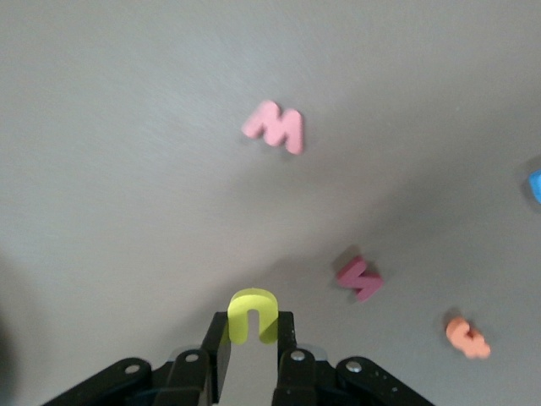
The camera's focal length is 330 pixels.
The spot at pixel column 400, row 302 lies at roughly 219 mm from the camera.
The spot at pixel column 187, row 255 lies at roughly 218 mm from the camera.
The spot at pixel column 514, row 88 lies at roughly 186 mm from the camera.
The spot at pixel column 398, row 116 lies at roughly 192 mm from the camera.
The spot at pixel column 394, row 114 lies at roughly 192 mm from the camera.
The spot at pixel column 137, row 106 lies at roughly 197 mm from the camera.
